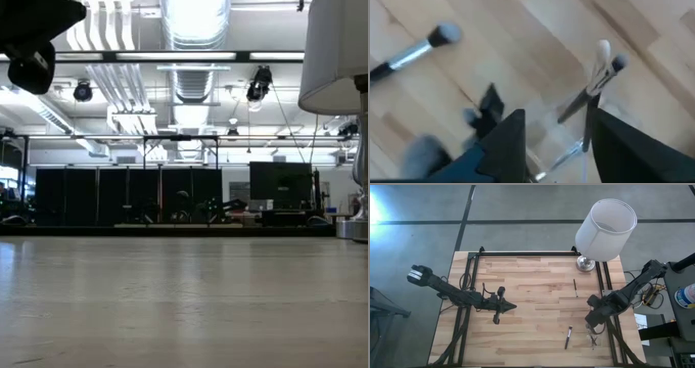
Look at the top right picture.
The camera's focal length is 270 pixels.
How far forward along the gripper's axis does the loose pale-tipped brush at (400, 61) sit relative to the gripper's fingertips, in mm? -> Still 129 millimeters.
left/right distance from the fingertips to the loose pale-tipped brush at (400, 61)
Use mm. -> About 132 millimeters left, I think.
